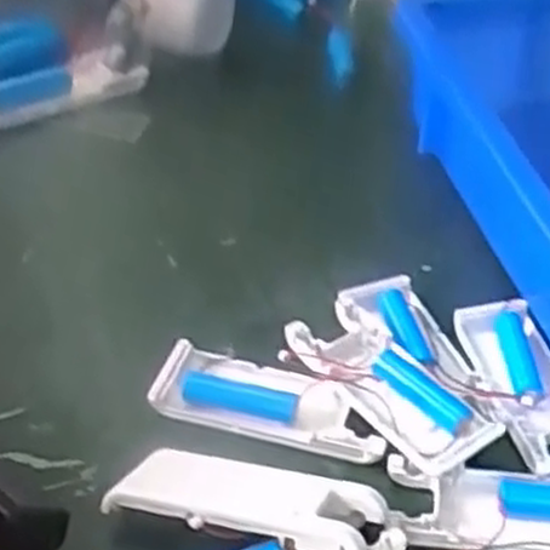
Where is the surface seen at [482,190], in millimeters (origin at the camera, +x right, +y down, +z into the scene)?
(109, -44, 490)

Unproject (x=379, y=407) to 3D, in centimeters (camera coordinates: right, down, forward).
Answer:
(4.6, 5.8, 40.6)

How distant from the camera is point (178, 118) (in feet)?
2.047

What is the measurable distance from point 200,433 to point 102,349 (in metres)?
0.070

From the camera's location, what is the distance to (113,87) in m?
0.617

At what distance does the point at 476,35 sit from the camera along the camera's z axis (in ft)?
1.903

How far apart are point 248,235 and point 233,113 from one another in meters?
0.139

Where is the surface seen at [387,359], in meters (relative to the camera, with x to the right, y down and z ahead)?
(0.050, 0.038, 0.417)

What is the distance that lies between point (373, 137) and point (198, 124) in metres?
0.111

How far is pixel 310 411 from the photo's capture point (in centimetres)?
42.1

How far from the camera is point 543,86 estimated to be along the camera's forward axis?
0.610 meters

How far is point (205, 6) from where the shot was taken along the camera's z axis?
639 millimetres

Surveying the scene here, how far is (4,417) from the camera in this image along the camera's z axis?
427 millimetres

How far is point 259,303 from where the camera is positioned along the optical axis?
1.538 ft

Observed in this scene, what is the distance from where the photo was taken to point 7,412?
0.429 meters

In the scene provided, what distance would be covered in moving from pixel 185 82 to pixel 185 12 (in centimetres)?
4.3

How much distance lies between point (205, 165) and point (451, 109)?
0.172 metres
